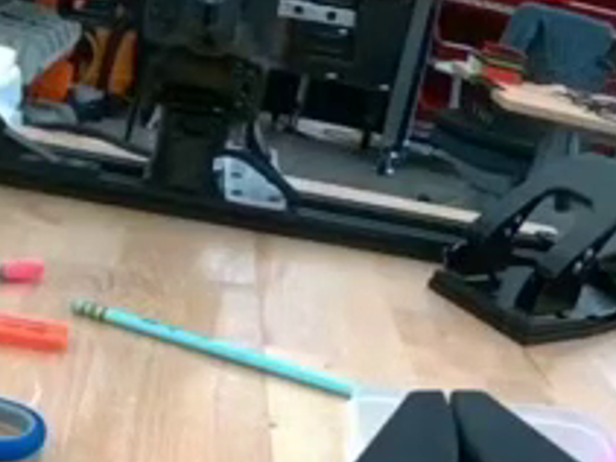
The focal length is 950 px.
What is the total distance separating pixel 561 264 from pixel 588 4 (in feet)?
13.83

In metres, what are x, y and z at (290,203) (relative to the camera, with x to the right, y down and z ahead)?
(-0.013, -0.022, 0.774)

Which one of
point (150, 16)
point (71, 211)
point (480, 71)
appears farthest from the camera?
point (480, 71)

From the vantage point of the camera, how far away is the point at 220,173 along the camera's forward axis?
78.1 centimetres

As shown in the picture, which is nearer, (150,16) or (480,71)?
(150,16)

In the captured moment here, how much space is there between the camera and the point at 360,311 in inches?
25.27

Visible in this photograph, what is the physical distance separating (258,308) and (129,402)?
15.9 centimetres

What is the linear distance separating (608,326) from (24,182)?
457 millimetres

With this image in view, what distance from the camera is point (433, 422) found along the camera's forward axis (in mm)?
95

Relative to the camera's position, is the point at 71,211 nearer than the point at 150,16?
No

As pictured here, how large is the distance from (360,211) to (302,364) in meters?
0.28

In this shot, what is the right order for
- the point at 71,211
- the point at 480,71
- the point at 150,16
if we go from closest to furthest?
1. the point at 150,16
2. the point at 71,211
3. the point at 480,71

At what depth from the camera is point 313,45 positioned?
0.59m

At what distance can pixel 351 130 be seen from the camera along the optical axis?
4731 millimetres

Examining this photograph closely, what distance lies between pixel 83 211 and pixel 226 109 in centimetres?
13.4

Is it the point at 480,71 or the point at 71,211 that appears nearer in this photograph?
the point at 71,211

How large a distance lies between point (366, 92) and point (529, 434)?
460.1cm

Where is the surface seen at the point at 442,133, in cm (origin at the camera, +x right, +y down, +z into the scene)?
(51.8, -37.2, 361.7)

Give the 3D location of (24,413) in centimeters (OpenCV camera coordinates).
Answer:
(-12.3, 8.0, 41.5)

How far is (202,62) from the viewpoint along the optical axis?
0.71 metres

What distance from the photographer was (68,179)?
0.73 m

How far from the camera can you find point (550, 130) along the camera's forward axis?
286.1cm

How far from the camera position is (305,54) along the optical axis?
23.41 inches
